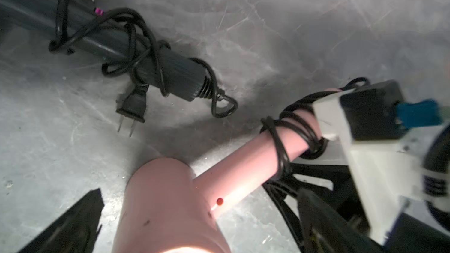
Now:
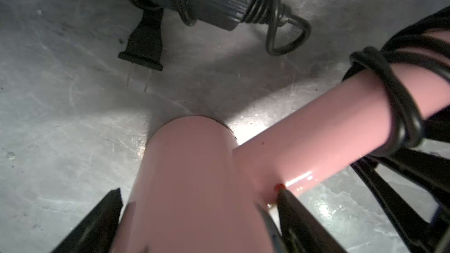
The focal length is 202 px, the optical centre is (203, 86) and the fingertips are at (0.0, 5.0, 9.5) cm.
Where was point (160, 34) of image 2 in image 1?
[145, 100]
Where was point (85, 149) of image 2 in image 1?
[73, 180]
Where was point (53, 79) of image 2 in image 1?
[62, 123]
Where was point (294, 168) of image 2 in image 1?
[228, 188]
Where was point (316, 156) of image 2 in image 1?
[240, 181]
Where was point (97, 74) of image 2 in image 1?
[95, 122]
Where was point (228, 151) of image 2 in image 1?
[190, 181]
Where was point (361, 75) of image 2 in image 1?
[264, 132]
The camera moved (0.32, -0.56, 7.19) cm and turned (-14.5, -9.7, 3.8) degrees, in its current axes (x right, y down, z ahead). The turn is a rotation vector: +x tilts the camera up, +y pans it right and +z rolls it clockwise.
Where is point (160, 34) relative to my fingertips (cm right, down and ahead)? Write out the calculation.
In image 1: (145, 100)
Lens distortion: small
With the camera's turn undone = (145, 100) rotated by (14.5, 9.7, -3.8) degrees = (180, 51)
Disparity in x = 180 − 160 = 20 px
Pixels from centre = 180 − 203 = -23 px
Depth = (focal length × move right − pixels from centre × move ahead) / disparity = (202 × 0.32 − (-23) × 7.19) / 20 = (64.64 − (-165.37)) / 20 = 230.01 / 20 = 11.5 cm
Right of the camera ≈ -2.5 cm
Down from the camera ≈ -2.8 cm
Offset = (right, down, depth) − fingertips = (-2.5, -2.8, 11.5) − (0.0, 5.0, 9.5) = (-2.5, -7.8, 2.0) cm
Between the fingers? no
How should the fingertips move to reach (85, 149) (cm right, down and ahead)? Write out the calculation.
In image 1: (73, 180)
Lens distortion: small
With the camera's turn undone = (73, 180) rotated by (14.5, 9.7, -3.8) degrees = (129, 124)
Disparity in x = 129 − 85 = 44 px
Pixels from centre = 129 − 203 = -74 px
Depth = (focal length × move right − pixels from centre × move ahead) / disparity = (202 × 0.32 − (-74) × 7.19) / 44 = (64.64 − (-532.06)) / 44 = 596.7 / 44 = 13.6 cm
Right of the camera ≈ -8.0 cm
Down from the camera ≈ 4.0 cm
Offset = (right, down, depth) − fingertips = (-8.0, 4.0, 13.6) − (0.0, 5.0, 9.5) = (-8.0, -1.0, 4.1) cm
Between the fingers? no
